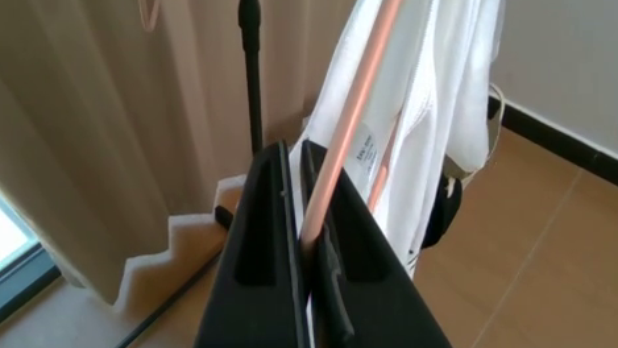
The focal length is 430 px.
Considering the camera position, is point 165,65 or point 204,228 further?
point 204,228

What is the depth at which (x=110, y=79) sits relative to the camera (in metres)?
0.81

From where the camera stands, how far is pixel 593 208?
1460 millimetres

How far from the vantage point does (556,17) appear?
1323mm

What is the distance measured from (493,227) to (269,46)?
884 millimetres

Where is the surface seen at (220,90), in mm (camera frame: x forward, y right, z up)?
(1030, -217, 204)

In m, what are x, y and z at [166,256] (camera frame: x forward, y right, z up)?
(1.244, -0.426, -0.245)

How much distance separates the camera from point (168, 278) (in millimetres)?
1200

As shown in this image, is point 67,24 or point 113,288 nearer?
point 67,24

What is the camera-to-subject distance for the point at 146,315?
3.705 feet

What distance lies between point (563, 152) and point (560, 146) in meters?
0.02

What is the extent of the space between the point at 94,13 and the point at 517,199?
1.33m

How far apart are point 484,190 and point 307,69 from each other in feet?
2.34

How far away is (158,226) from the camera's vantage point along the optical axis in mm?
1126

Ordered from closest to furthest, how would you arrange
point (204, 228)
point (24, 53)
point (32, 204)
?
point (24, 53)
point (32, 204)
point (204, 228)

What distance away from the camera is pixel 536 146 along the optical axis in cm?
161.9

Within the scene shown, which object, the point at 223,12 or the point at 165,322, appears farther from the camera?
the point at 165,322

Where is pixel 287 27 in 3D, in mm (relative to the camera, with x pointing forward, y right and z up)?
(1065, -56, 365)

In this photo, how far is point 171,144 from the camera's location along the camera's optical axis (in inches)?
39.51

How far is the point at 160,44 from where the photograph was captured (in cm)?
76.8

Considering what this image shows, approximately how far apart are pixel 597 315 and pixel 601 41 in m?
0.76

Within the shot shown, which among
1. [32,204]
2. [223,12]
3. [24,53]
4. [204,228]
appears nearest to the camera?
[24,53]

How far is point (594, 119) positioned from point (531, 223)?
1.274ft
